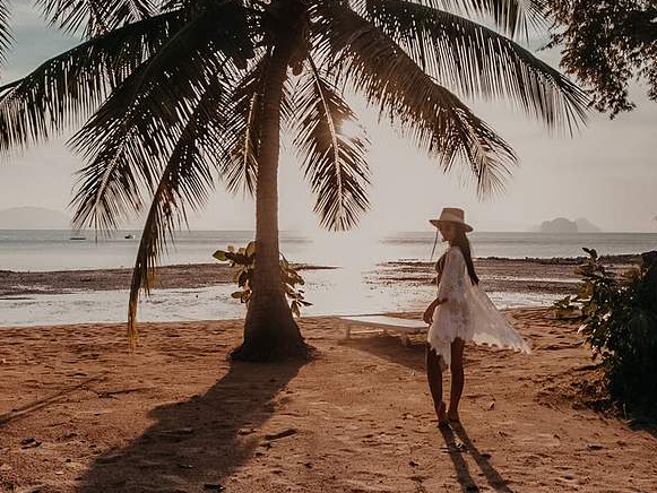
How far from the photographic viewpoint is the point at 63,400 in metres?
6.96

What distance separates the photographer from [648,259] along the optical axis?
731cm

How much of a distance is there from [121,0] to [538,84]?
6079 millimetres

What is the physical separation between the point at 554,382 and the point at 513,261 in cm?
4720

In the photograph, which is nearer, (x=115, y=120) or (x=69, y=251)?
(x=115, y=120)

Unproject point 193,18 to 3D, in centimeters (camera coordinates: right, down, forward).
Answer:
(-159, -270, 834)

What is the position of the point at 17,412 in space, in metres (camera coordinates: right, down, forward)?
(-2.71, 1.43, 6.42)

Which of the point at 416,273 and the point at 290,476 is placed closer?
the point at 290,476

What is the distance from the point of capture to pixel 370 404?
279 inches

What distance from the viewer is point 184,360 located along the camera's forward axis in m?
9.66

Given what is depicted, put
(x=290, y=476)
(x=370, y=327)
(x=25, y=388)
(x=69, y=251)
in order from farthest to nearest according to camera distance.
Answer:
(x=69, y=251) → (x=370, y=327) → (x=25, y=388) → (x=290, y=476)

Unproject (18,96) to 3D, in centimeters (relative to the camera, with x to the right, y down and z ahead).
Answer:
(-372, -181, 851)

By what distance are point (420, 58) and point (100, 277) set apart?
2549cm

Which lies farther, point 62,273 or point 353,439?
point 62,273

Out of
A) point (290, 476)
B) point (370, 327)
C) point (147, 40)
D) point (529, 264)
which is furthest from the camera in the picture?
point (529, 264)

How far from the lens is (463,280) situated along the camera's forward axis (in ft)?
20.3

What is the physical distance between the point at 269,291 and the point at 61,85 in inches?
145

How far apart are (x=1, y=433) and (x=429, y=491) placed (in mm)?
3289

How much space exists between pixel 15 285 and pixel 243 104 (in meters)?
21.4

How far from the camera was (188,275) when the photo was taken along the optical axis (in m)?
32.8

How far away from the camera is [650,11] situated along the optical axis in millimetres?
13349

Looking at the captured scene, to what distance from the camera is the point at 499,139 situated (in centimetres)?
942

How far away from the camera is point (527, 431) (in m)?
6.12
